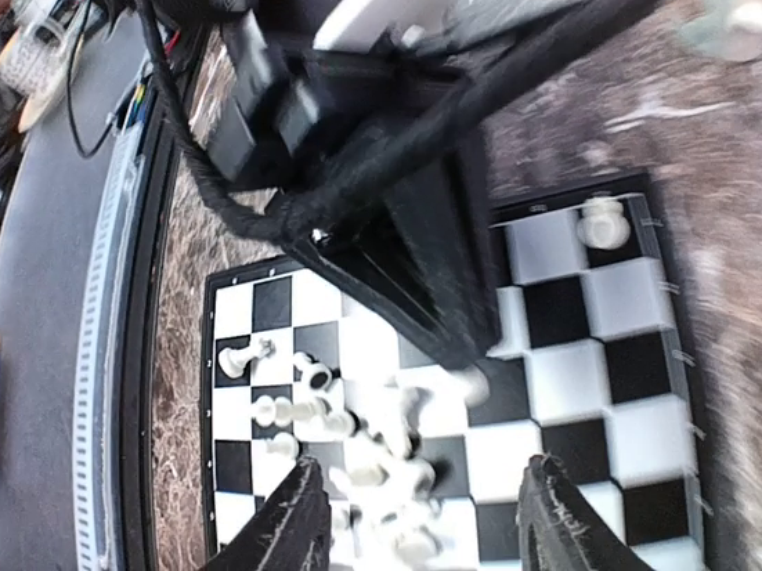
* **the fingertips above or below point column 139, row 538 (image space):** above
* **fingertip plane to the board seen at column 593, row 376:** 83 mm
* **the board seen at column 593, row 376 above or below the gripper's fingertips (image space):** above
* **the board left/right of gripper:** right
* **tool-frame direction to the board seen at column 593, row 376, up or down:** down
